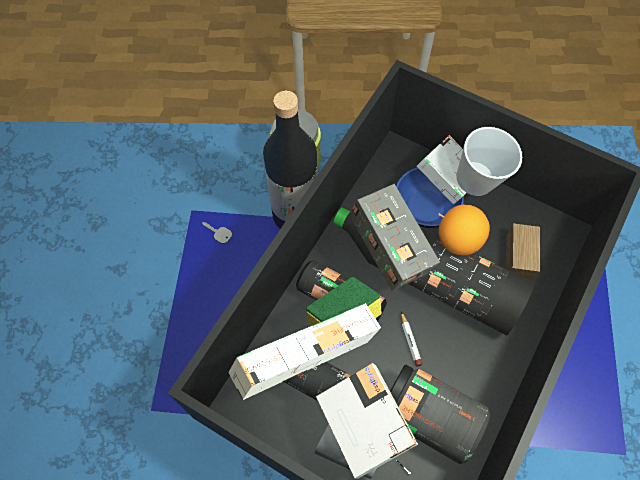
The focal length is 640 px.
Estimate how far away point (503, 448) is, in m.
0.82
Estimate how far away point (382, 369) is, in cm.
95.0
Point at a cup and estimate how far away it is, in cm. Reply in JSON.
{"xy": [489, 158], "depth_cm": 100.1}
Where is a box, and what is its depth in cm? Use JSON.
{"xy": [444, 168], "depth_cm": 100.6}
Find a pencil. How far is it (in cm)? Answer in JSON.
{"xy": [411, 341], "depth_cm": 95.8}
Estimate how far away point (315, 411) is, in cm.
92.4
